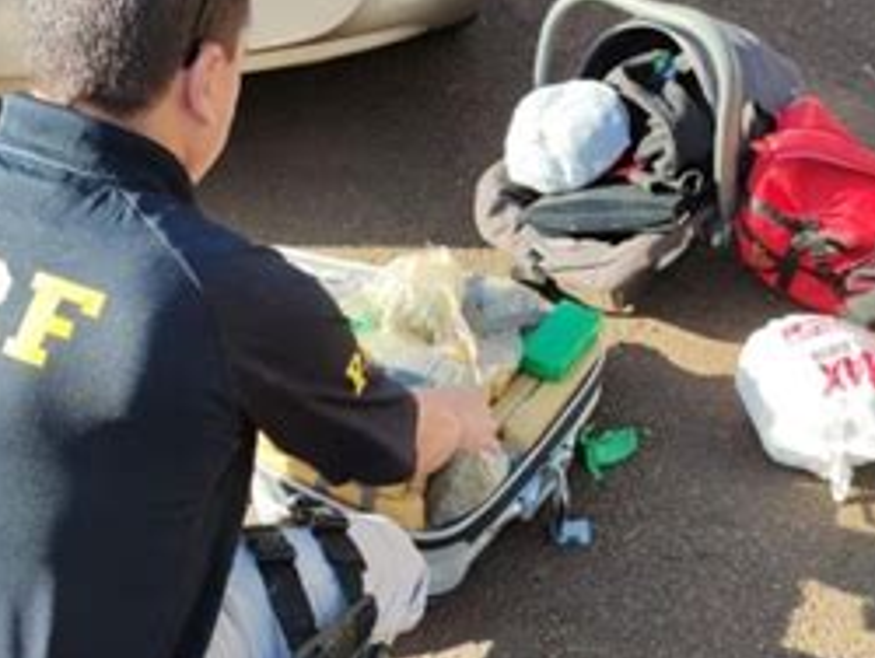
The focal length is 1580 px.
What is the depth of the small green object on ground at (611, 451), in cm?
296.7
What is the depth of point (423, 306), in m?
2.861
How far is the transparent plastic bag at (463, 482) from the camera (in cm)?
263.7
